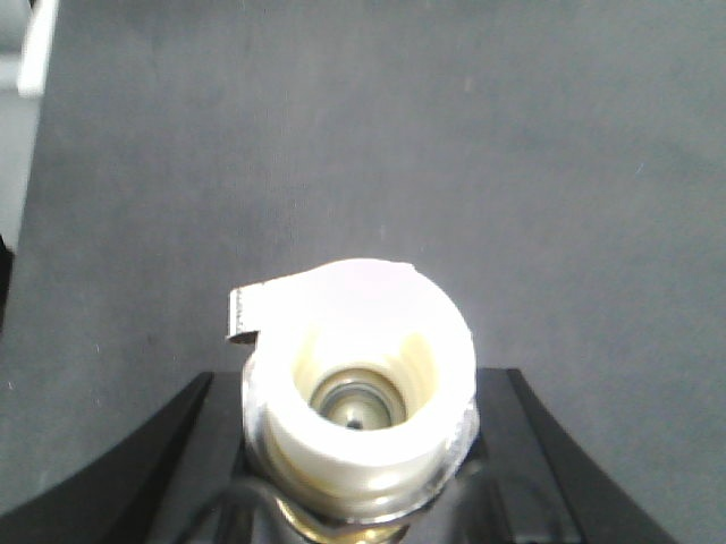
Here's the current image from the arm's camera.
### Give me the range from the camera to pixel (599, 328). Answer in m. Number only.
0.44

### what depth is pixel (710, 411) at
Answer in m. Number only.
0.41

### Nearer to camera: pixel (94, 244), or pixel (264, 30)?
pixel (94, 244)

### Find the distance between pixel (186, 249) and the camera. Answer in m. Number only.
0.49

